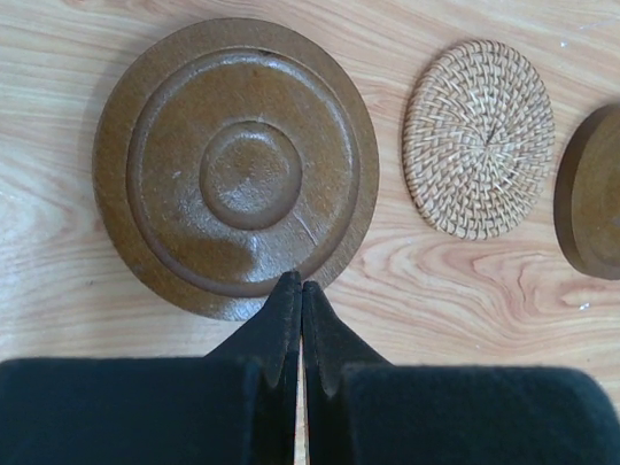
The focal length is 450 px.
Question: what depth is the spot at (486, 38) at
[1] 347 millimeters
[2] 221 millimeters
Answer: 2

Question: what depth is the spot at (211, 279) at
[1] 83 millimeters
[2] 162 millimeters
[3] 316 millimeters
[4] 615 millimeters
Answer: 2

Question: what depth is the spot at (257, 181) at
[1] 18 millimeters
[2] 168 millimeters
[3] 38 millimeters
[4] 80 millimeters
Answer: 2

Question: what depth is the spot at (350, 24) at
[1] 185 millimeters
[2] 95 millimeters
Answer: 1

